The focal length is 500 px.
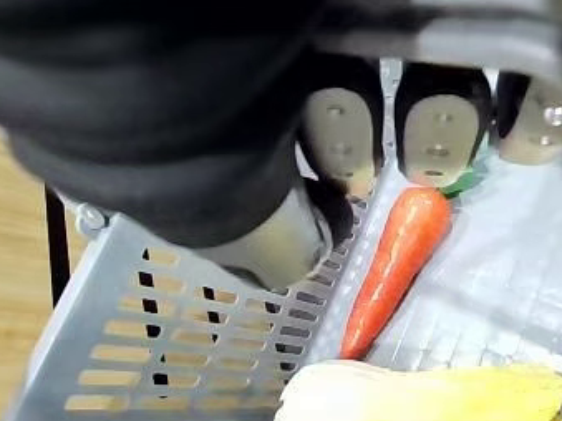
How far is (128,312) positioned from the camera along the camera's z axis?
0.922ft

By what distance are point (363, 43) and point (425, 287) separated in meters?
0.310

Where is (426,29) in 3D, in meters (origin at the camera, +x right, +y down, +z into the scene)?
(0.018, -0.022, 0.059)

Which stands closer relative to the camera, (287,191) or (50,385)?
(287,191)

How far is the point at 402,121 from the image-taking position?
0.093m

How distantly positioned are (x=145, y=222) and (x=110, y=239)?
0.198m

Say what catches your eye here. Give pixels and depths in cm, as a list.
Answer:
- grey plastic basket [153, 347]: 29.8 cm

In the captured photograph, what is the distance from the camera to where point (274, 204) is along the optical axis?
8.5 centimetres

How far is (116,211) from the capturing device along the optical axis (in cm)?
7.6

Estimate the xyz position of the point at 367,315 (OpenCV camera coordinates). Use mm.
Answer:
(61, 74, 350)

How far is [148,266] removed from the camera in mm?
278

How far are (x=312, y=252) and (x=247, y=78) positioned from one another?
5.3 cm

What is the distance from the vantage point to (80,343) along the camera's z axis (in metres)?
0.269

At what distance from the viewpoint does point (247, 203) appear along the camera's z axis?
0.258 ft

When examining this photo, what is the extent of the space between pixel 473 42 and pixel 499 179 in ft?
1.001

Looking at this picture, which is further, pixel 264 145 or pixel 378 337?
pixel 378 337

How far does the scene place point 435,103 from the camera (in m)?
0.087
